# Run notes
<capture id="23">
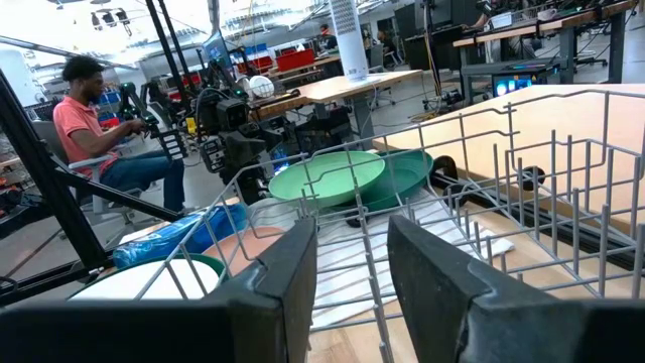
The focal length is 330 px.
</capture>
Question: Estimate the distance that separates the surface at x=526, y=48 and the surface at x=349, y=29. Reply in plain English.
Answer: Somewhere around 2059mm.

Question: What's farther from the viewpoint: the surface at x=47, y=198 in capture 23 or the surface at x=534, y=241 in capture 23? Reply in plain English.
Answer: My answer is the surface at x=47, y=198 in capture 23.

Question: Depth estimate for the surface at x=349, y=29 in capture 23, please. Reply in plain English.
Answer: It's about 2133mm away.

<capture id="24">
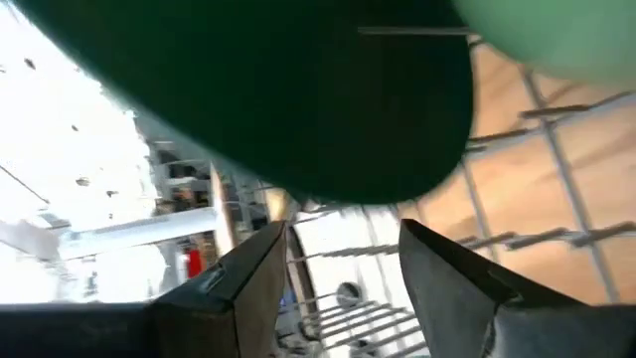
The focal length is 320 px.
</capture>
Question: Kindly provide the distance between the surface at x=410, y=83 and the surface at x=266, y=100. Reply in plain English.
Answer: Straight line: 84mm.

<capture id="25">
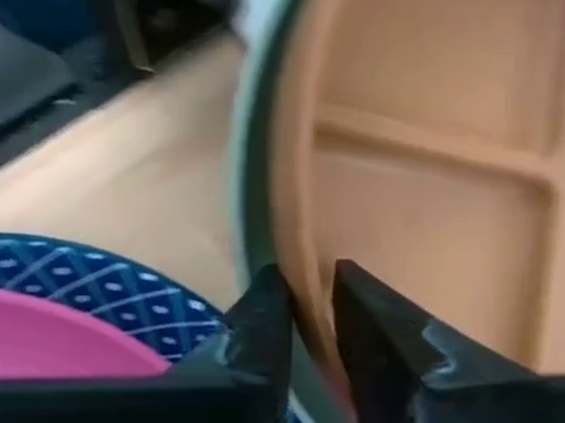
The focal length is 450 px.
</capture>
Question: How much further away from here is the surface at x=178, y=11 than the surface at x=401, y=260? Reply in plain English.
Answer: That's about 33mm.

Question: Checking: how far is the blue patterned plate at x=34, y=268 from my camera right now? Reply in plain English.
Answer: That's 126mm.

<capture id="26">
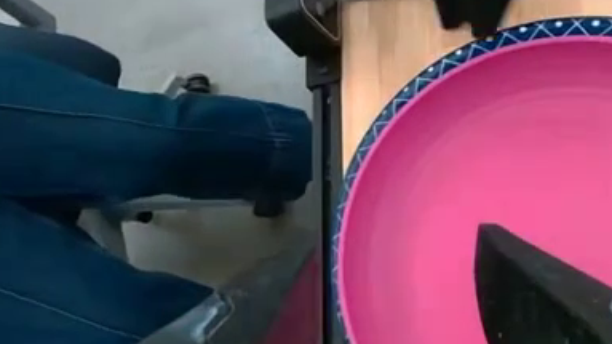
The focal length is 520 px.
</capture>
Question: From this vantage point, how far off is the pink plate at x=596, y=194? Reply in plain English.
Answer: Maybe 222mm.

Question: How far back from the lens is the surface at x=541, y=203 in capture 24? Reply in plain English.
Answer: About 239mm from the camera.

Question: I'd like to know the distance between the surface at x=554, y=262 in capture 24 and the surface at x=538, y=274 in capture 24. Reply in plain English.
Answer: The distance is about 19mm.

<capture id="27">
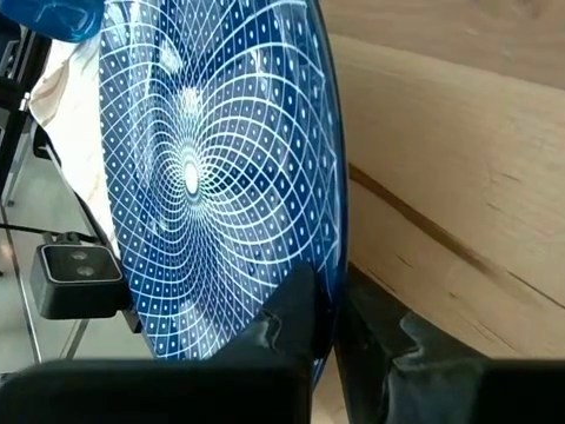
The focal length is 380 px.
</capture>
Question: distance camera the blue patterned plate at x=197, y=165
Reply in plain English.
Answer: I'd say 183mm.

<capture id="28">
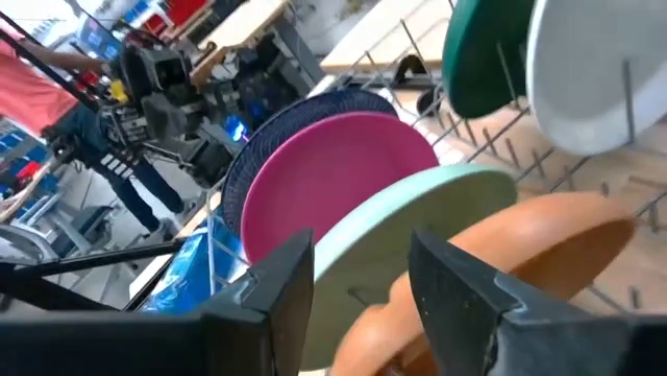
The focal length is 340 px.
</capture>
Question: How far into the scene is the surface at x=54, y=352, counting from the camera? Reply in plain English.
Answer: I'd estimate 35mm.

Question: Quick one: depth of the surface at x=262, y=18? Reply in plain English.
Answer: It's roughly 1920mm from the lens.

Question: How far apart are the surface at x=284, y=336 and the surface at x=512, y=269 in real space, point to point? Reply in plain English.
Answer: ~93mm

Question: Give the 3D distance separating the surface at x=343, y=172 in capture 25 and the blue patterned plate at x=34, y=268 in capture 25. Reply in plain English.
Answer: About 91mm apart.

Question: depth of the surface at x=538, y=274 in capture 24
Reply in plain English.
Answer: Approximately 250mm.

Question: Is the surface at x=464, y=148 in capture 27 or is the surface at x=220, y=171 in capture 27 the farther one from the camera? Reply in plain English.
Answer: The surface at x=220, y=171 in capture 27 is further.

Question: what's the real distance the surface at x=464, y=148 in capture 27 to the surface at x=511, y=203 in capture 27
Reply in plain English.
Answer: roughly 24mm

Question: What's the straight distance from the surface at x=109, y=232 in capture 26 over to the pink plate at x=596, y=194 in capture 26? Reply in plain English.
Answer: I get 1053mm.

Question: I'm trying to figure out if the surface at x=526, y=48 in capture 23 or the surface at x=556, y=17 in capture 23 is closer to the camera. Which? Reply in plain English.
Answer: Should be the surface at x=556, y=17 in capture 23.

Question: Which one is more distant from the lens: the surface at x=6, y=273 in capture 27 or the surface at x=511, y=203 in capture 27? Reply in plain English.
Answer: The surface at x=6, y=273 in capture 27, by depth.

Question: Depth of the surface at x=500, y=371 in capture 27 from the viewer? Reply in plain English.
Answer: Looks like 36mm.

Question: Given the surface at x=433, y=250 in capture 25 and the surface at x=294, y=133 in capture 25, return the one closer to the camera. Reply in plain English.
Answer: The surface at x=294, y=133 in capture 25 is closer.

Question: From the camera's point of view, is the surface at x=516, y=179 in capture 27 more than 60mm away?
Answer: Yes

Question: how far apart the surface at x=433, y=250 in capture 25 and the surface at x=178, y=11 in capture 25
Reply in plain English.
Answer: About 116mm apart.

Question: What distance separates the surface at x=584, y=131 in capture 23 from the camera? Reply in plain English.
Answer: Close to 749mm.

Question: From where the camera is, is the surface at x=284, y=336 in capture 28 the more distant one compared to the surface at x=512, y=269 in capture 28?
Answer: No

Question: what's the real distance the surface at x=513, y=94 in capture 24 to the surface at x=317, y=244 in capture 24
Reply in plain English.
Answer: I get 539mm.

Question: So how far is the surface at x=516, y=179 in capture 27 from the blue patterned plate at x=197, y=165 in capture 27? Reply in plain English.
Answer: ~132mm

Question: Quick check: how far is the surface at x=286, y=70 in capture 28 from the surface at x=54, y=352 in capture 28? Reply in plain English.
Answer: roughly 2804mm

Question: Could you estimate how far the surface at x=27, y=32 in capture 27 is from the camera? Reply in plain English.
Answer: 568mm or so.

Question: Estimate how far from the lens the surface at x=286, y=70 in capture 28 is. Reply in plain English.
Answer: Roughly 2660mm.

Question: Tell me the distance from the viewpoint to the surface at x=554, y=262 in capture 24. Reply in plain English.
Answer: 237mm.

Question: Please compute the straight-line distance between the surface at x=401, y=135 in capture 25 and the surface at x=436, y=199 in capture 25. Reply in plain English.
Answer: Roughly 21mm in a straight line.

